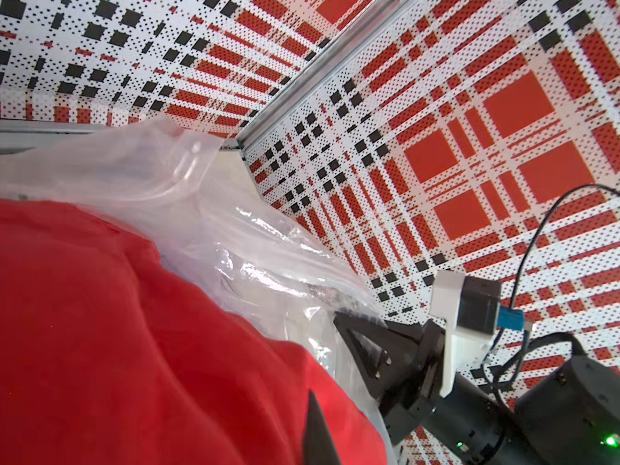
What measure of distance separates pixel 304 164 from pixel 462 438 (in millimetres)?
565

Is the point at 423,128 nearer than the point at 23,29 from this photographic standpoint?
No

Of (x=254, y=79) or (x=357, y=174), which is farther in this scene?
(x=357, y=174)

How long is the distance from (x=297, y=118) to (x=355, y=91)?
140 millimetres

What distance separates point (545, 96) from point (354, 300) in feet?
1.499

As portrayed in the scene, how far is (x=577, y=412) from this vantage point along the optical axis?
0.231 m

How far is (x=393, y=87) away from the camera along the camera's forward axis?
1.999 feet

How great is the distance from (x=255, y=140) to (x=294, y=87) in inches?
6.36

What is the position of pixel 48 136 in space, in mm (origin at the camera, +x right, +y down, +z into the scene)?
(-368, -127, 399)

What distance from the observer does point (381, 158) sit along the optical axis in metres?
0.646

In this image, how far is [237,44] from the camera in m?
0.487

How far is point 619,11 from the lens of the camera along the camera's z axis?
0.467 m

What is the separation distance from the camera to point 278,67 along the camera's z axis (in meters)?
0.596

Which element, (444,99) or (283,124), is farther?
(283,124)

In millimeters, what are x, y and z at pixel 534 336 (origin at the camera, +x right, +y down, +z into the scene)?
(389, 171, 591)

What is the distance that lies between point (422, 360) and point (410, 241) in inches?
15.33

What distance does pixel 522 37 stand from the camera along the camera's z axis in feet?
1.689

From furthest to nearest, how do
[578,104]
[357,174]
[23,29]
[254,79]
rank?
[357,174]
[254,79]
[578,104]
[23,29]

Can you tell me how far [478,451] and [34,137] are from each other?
0.596 metres

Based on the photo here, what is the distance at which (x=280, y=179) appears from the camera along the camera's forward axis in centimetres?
76.5

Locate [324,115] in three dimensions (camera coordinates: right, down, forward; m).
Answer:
(0.028, -0.236, 0.680)

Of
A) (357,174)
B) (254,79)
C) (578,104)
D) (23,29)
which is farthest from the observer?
(357,174)

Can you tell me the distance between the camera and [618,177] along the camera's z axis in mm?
501
